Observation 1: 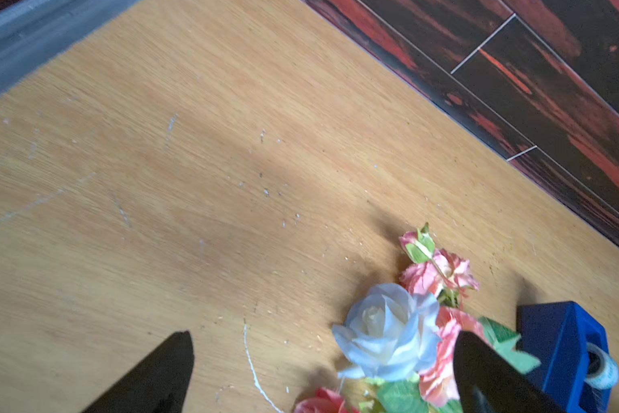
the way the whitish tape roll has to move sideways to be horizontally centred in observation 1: left.
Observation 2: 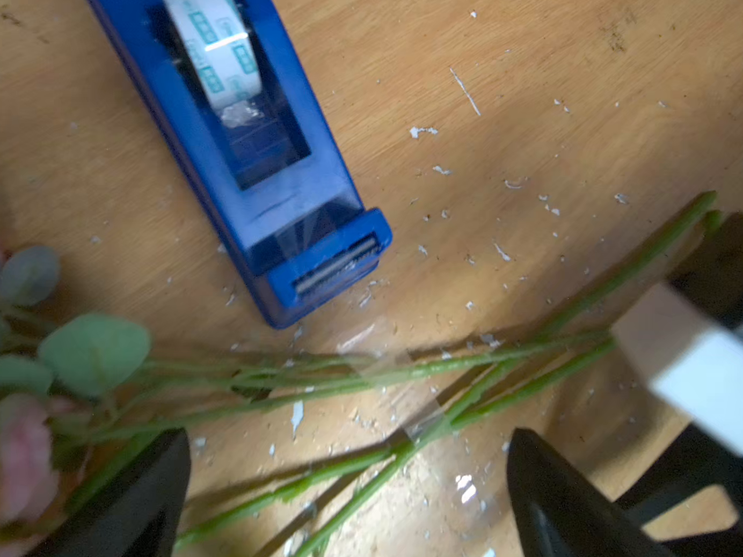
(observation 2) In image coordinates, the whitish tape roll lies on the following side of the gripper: left.
